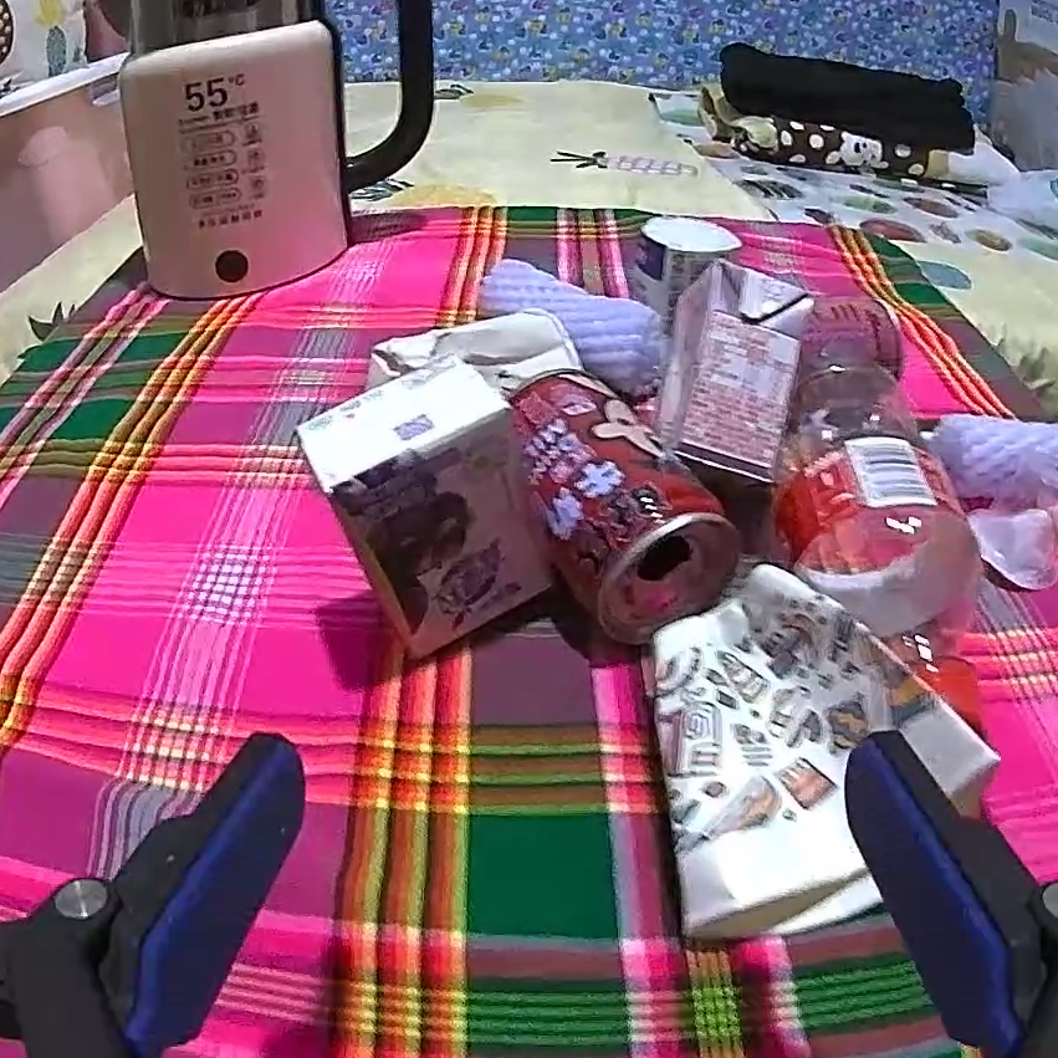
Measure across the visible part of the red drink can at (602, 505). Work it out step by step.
True span ≈ 4.3 cm
Endpoints: (549, 541), (674, 458)
Span in pixels = √((674 − 549)² + (541 − 458)²) = 150 px
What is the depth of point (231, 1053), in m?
0.126
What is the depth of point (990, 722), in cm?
20.6
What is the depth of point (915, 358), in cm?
38.7
